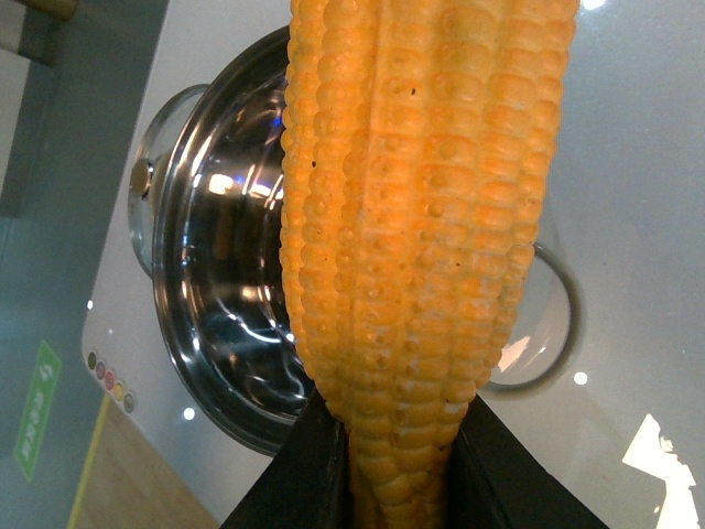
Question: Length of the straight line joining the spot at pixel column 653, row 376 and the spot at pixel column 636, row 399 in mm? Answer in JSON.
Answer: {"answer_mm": 18}

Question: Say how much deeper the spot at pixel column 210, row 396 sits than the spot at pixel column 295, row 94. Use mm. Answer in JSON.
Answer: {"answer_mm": 212}

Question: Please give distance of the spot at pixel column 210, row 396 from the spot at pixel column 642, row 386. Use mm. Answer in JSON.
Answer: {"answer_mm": 273}

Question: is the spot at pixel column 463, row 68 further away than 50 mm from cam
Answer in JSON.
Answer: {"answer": true}

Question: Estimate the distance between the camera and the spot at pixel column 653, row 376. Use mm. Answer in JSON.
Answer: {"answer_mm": 265}

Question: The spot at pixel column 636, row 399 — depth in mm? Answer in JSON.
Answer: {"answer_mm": 269}

